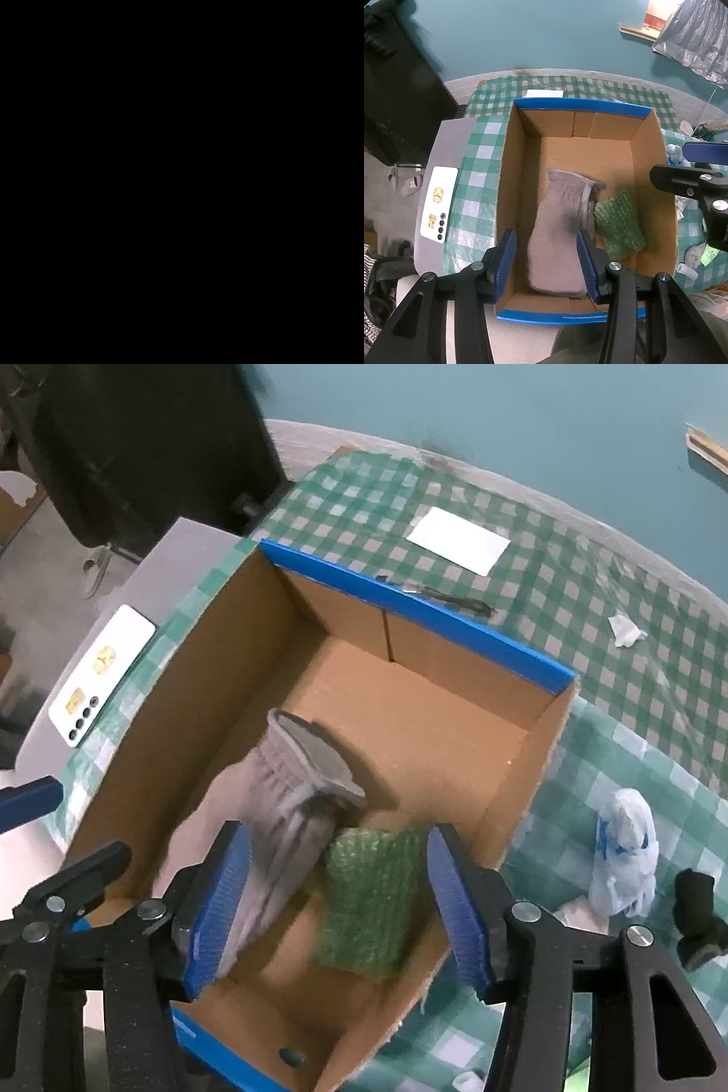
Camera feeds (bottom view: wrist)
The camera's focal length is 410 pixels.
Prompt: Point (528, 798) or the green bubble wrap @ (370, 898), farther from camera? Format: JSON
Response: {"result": "green bubble wrap @ (370, 898)"}

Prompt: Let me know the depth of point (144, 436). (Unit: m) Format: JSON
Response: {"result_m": 0.648}

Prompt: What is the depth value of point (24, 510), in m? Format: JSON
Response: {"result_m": 1.655}

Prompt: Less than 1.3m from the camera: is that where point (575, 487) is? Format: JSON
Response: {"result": true}

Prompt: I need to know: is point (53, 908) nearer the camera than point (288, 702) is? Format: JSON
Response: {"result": true}

